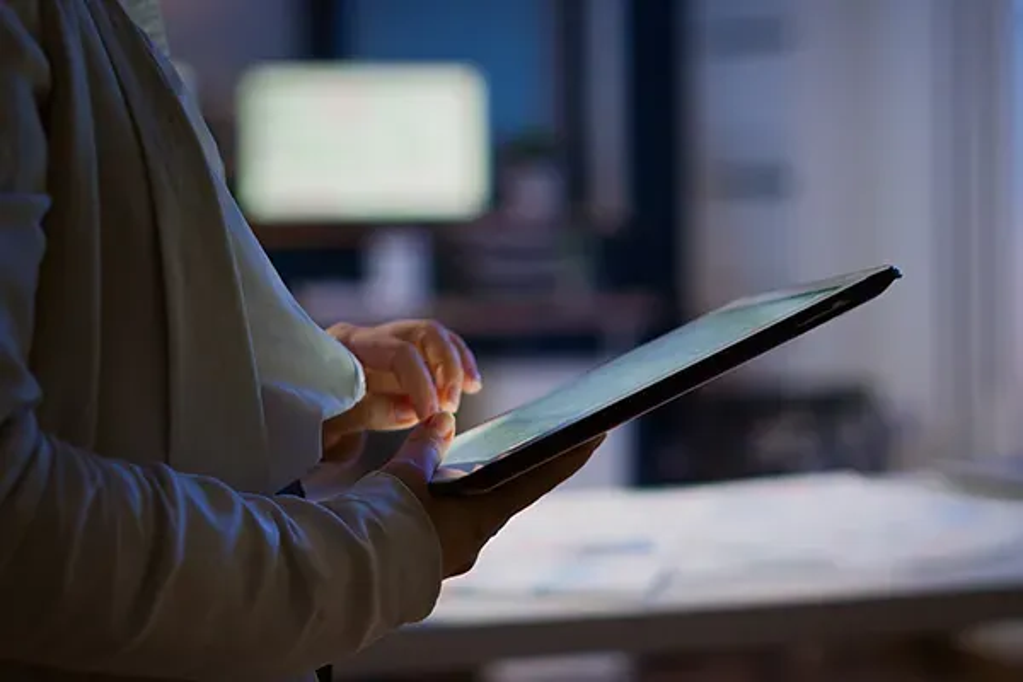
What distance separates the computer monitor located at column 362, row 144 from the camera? around 421.0 cm
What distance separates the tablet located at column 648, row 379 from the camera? around 90.9 cm
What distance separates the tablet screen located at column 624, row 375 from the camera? around 97.4 cm
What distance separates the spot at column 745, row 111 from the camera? around 426.2 cm
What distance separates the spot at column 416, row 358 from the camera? around 108.9 cm
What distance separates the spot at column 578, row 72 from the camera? around 436.7 cm
